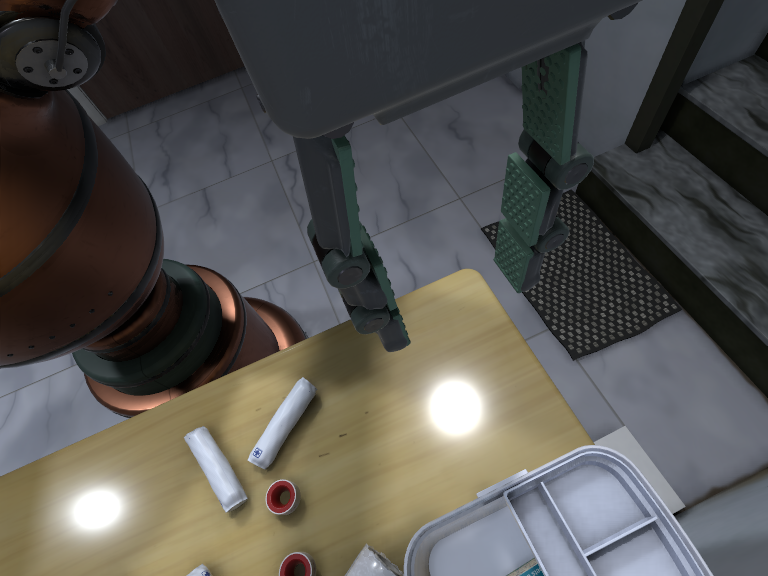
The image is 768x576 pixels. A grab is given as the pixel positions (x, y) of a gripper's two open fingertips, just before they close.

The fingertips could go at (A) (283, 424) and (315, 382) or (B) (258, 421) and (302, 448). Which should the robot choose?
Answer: B

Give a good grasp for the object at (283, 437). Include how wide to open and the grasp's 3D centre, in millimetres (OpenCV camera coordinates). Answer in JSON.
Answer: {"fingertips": [[271, 414], [302, 433]], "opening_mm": 46, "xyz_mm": [-113, 158, 500]}

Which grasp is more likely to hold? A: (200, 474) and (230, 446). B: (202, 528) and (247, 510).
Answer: A

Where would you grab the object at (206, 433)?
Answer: [[201, 481], [236, 452]]

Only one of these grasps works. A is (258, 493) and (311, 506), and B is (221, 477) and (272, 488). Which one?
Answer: A

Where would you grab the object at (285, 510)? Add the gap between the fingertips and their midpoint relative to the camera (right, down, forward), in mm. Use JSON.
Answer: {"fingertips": [[277, 526], [292, 470]], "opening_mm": 55, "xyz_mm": [-106, 226, 462]}

